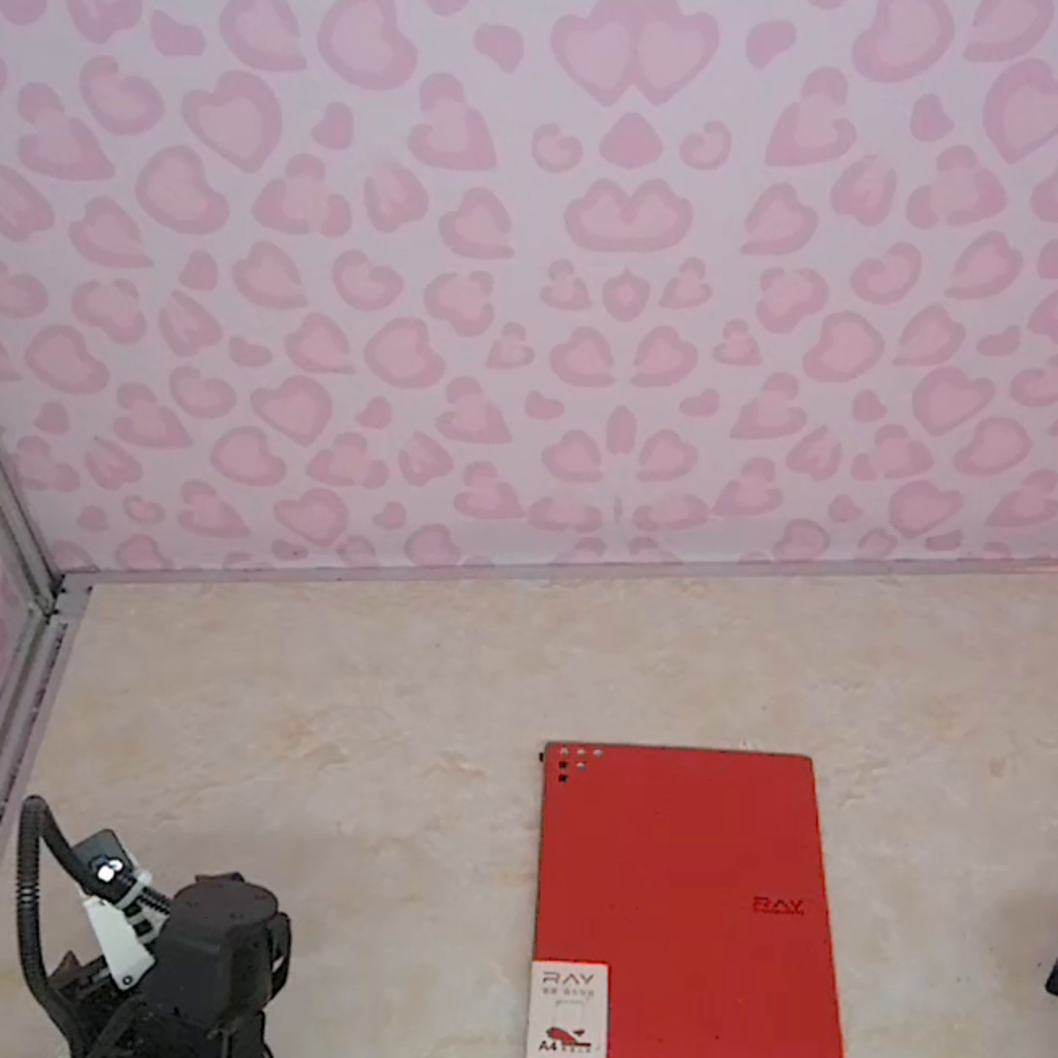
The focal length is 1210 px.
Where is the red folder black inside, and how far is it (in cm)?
(683, 940), 96.3 cm
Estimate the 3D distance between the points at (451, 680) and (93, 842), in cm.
48.5
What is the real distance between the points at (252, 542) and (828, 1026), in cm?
73.0
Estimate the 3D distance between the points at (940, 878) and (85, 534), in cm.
88.9
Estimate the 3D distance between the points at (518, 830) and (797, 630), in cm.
35.8
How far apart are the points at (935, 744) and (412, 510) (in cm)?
54.9
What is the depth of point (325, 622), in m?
1.211
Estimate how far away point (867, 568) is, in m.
1.252
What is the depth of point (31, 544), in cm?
121.3
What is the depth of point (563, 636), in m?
1.189
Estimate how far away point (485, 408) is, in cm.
111.9
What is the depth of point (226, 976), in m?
0.644
